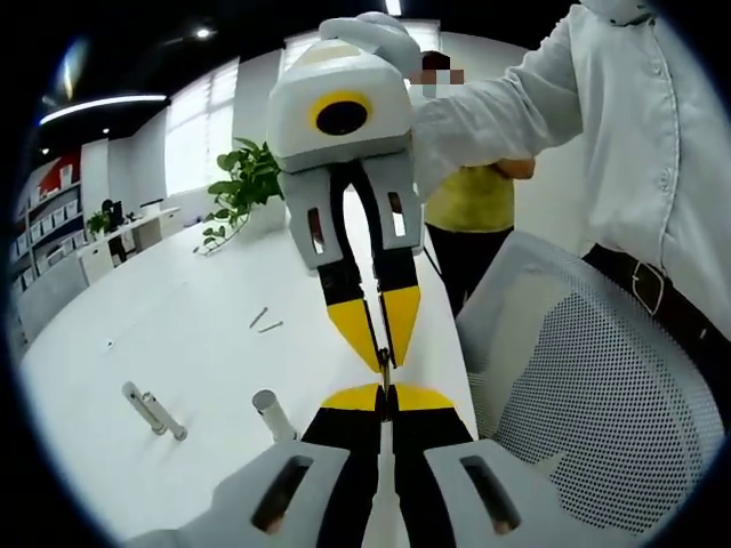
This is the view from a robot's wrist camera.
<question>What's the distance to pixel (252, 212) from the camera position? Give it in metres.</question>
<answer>It's 0.698 metres away.</answer>
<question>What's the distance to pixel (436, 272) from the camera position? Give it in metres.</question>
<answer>It's 0.497 metres away.</answer>
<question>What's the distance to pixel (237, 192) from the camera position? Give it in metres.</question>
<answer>It's 0.634 metres away.</answer>
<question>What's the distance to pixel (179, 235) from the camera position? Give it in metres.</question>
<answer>It's 0.815 metres away.</answer>
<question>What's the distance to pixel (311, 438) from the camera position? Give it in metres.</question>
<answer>It's 0.060 metres away.</answer>
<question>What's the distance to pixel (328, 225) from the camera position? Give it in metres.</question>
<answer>It's 0.129 metres away.</answer>
